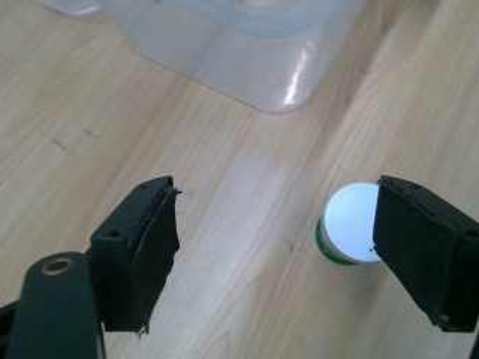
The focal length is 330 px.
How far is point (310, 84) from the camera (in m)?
0.232
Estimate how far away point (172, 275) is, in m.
0.218
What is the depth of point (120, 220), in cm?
7.5
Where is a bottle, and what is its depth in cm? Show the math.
Location: (349, 225)
Opposite edges: (346, 186), (348, 264)
Apparent size = √((348 − 346)² + (264 − 186)²) = 78 px
True size ≈ 3.9 cm
Distance from the camera = focal length × true size / apparent size = 330 × 3.9 / 78 = 16.5 cm
